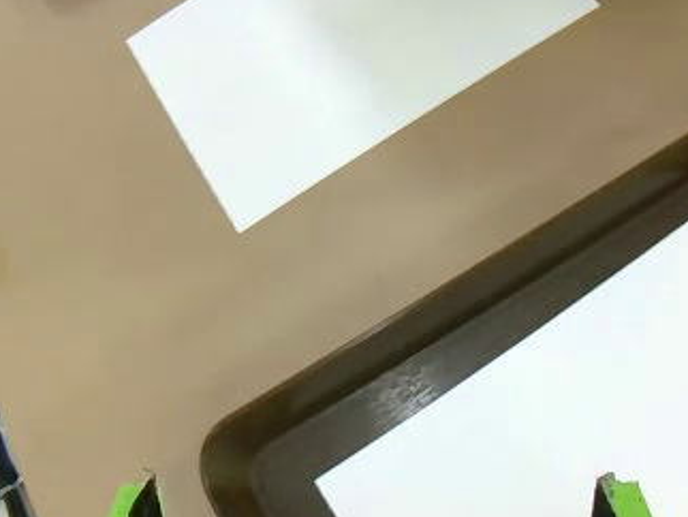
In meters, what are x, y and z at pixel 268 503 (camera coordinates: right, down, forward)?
(-0.044, 0.139, 0.425)

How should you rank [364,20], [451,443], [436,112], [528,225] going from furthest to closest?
1. [364,20]
2. [436,112]
3. [528,225]
4. [451,443]

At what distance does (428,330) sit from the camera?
1.449 feet

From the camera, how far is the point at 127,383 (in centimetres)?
48.0

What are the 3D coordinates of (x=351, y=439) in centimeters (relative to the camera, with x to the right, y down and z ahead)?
(0.4, 10.2, 42.8)

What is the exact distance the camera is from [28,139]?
1.886 feet

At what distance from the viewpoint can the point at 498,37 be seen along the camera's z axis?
1.679ft

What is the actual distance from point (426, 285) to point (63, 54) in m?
0.368

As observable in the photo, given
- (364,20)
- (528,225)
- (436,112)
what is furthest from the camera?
(364,20)

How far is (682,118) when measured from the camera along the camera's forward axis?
1.509ft

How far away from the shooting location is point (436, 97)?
0.504m

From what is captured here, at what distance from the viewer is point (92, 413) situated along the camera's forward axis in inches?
18.78

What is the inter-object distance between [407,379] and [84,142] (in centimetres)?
30.8

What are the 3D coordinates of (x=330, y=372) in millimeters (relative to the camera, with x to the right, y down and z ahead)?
(-8, 66, 446)

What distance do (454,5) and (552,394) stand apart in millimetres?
285

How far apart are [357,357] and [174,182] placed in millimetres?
186

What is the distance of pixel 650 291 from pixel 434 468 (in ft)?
0.523

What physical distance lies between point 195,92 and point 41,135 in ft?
0.440

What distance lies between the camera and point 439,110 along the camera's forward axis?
19.72 inches

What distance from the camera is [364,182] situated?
19.41 inches

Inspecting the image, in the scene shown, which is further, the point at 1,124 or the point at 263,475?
the point at 1,124

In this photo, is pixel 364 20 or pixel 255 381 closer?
pixel 255 381

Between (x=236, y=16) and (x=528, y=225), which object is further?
(x=236, y=16)
